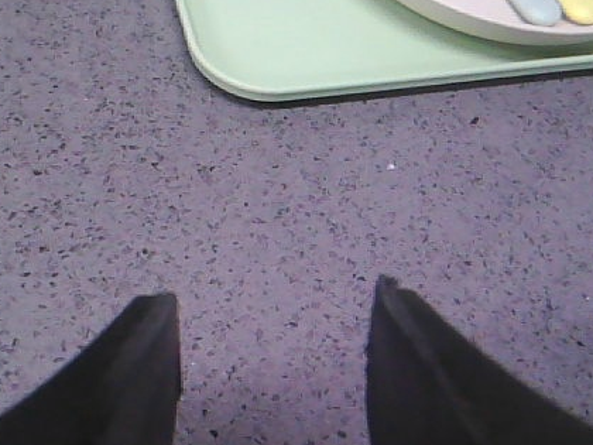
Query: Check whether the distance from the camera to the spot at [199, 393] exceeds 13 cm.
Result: yep
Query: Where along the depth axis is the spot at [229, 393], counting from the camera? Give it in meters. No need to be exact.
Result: 0.23 m
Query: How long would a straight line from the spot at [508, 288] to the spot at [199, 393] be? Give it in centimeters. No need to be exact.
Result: 13 cm
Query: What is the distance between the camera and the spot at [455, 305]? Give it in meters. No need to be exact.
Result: 0.27 m
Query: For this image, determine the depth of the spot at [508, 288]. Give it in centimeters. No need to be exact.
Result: 28 cm
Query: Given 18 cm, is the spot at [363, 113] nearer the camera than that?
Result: nope
